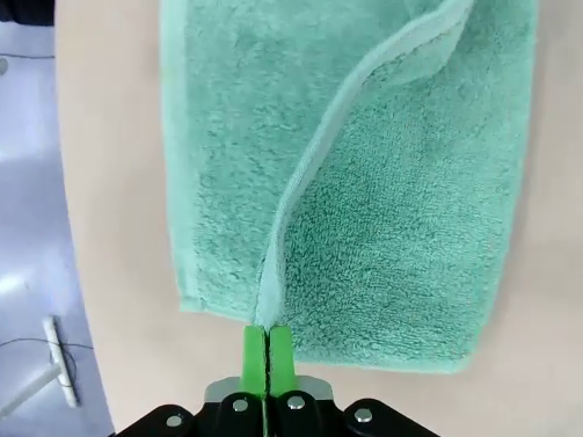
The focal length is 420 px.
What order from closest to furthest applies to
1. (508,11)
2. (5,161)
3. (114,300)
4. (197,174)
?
1. (508,11)
2. (197,174)
3. (114,300)
4. (5,161)

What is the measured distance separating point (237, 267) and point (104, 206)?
103 mm

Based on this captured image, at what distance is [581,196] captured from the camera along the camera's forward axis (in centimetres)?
18.1

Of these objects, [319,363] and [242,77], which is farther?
[319,363]

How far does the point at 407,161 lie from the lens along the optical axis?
0.20 m

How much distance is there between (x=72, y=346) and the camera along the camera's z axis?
1630 mm

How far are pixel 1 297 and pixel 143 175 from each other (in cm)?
202.3

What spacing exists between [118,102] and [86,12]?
0.07 meters

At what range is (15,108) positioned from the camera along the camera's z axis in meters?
1.38

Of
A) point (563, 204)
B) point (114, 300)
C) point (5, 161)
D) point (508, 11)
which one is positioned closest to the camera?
point (508, 11)

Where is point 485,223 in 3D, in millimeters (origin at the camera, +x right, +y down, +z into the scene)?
(97, 1, 195)

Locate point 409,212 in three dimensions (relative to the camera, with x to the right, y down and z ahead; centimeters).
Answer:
(5.9, -0.3, 20.3)

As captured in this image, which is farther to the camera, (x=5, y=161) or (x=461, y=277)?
(x=5, y=161)

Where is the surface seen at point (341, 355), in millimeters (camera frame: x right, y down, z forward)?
(29, 77, 228)

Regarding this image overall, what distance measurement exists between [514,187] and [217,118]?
160 millimetres

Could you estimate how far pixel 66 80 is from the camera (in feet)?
0.82

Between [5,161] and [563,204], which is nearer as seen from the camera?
[563,204]

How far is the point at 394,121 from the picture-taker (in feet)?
0.63

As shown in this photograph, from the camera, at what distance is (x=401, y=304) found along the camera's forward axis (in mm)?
216

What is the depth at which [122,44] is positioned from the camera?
231 millimetres

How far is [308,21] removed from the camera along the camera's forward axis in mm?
198

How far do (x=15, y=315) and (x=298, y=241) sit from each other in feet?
6.76

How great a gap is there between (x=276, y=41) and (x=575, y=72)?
154mm
